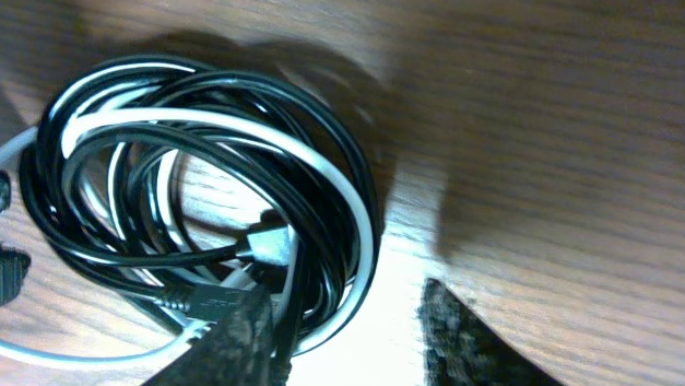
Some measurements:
Has pixel x=457, y=191 got more than 0.04 metres of space between it and the camera?
yes
How far is pixel x=666, y=329 from me, looking through this camera? Tell me briefly.
Approximately 0.103 metres.
distance from camera to pixel x=653, y=202? Tell me briefly.
Looks like 0.091 metres.
quick check: pixel x=582, y=130 or pixel x=474, y=361 closer to cam? Tell me briefly.
It looks like pixel x=474, y=361 is nearer.
what is distance of pixel x=424, y=271 to the camera
Tell me briefly.
Roughly 0.110 metres.
